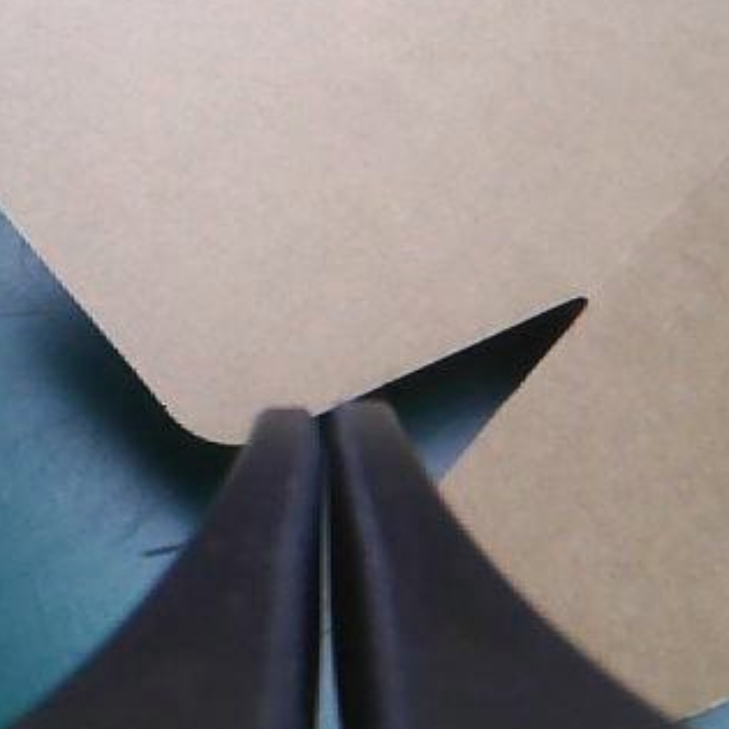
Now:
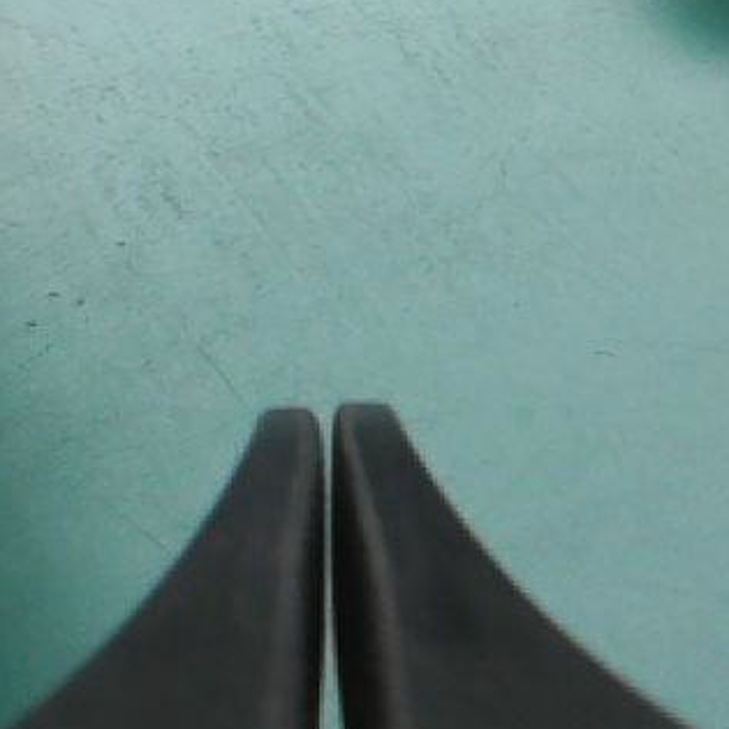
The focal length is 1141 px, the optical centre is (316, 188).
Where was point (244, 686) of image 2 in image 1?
on the gripper
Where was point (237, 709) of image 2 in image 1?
on the gripper
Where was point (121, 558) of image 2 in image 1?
out of view
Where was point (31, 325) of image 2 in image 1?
out of view
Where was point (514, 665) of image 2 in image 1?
on the gripper
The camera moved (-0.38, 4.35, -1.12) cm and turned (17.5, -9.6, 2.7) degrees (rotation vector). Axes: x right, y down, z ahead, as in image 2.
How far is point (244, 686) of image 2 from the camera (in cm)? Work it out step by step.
In image 1: it moves with the camera, so can't triangulate
Estimated depth: about 6.9 cm
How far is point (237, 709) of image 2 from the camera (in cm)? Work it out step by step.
In image 1: it moves with the camera, so can't triangulate
Estimated depth: about 6.7 cm
